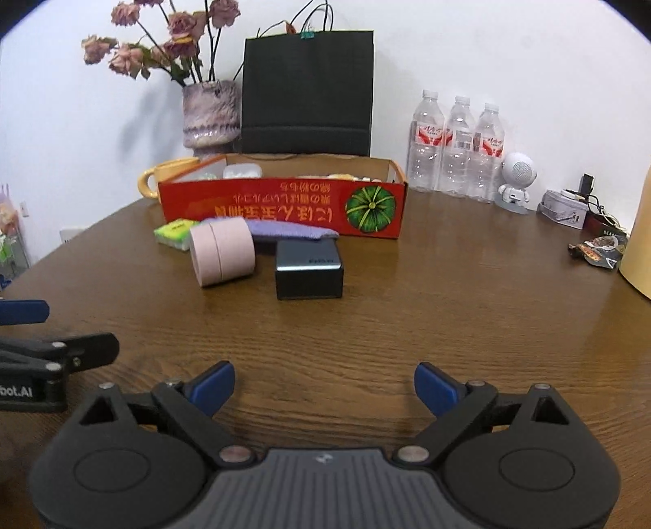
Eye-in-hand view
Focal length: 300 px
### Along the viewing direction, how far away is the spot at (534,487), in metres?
The camera is 0.038 m from the spot at (534,487).

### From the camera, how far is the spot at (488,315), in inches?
9.2 in, roughly.

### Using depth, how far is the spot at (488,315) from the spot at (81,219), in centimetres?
That's roughly 126.6 cm.

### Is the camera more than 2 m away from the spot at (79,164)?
No.

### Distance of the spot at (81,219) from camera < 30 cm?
No.

